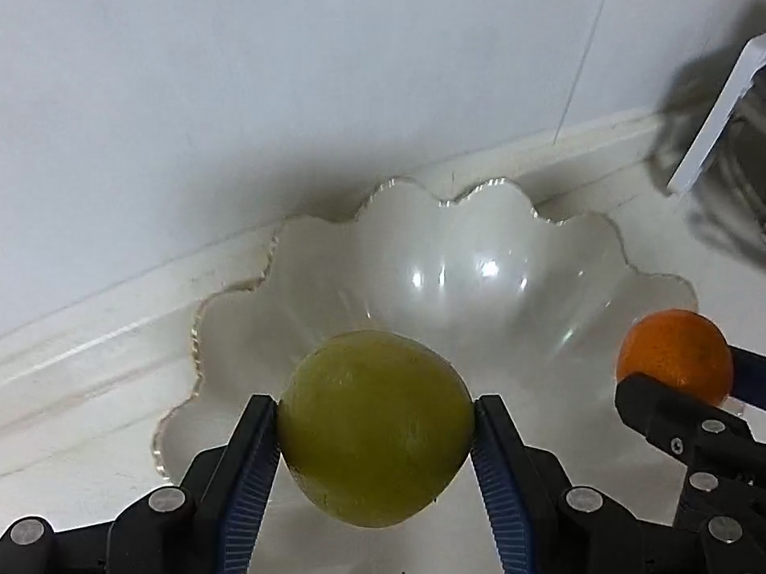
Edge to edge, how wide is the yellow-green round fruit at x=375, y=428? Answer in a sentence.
It's about 1.7 in across.
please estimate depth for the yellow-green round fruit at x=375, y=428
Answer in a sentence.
That's 3.8 in.
